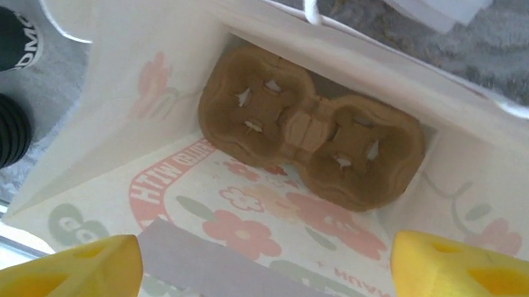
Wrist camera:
**Question:** how much to nudge the hand left or right for the paper bag at (131, 163)
No need to be exact.
**Answer:** Relative to the jaws, the side-to-side position of the paper bag at (131, 163) is 3 inches left.

**Question:** how much to nudge the hand left or right for the brown pulp cup carrier
No need to be exact.
**Answer:** Relative to the jaws, the side-to-side position of the brown pulp cup carrier is 4 inches right.

**Question:** How far forward along the approach axis does the paper bag at (131, 163) sit relative to the gripper's fingertips? No need to be exact.
**Answer:** In the gripper's forward direction, the gap from the tips to the paper bag at (131, 163) measures 5 inches.

**Question:** How far forward must the end effector still travel before its fingertips come level with the brown pulp cup carrier? No need to be exact.
**Answer:** Along the tool axis, the brown pulp cup carrier sits beyond the tool tip by 10 inches.

